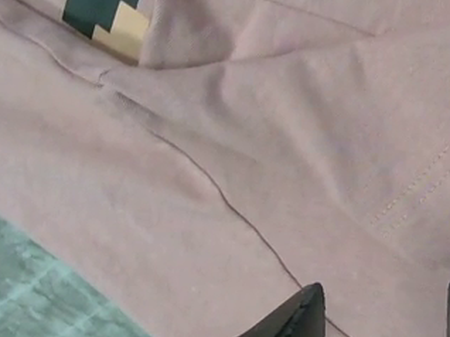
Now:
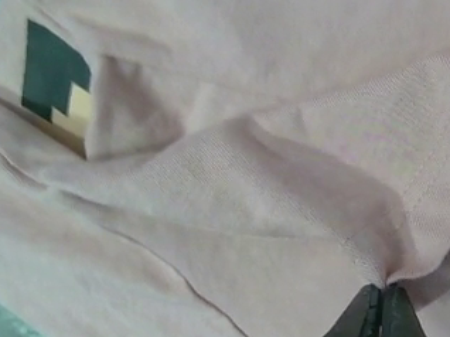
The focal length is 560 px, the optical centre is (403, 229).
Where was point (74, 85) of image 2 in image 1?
[121, 2]
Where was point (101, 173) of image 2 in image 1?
[154, 80]
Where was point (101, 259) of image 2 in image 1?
[133, 171]
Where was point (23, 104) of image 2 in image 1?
[64, 18]
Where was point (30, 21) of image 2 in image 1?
out of view
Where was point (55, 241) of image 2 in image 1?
[85, 153]
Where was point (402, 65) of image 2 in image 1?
out of view
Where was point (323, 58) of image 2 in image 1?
out of view
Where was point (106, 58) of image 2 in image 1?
out of view
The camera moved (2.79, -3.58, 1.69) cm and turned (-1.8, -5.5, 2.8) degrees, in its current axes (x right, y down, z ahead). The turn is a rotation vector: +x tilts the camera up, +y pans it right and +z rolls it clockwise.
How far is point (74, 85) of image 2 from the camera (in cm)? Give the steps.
In image 1: (121, 2)
Lens distortion: small
Corrected for the turn = (121, 2) rotated by (1.8, 5.5, -2.8) degrees = (172, 4)
Parallax in x = 172 - 74 = 98 px
Pixels from centre = 172 - 403 = -231 px
Depth = (focal length * move right - pixels from centre * move ahead) / parallax = (560 * 2.79 - (-231) * 1.69) / 98 = (1562.4 - (-390.39)) / 98 = 1952.79 / 98 = 19.9 cm
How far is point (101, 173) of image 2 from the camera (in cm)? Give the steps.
In image 1: (154, 80)
Lens distortion: small
Corrected for the turn = (154, 80) rotated by (1.8, 5.5, -2.8) degrees = (207, 78)
Parallax in x = 207 - 101 = 106 px
Pixels from centre = 207 - 403 = -196 px
Depth = (focal length * move right - pixels from centre * move ahead) / parallax = (560 * 2.79 - (-196) * 1.69) / 106 = (1562.4 - (-331.24)) / 106 = 1893.64 / 106 = 17.9 cm
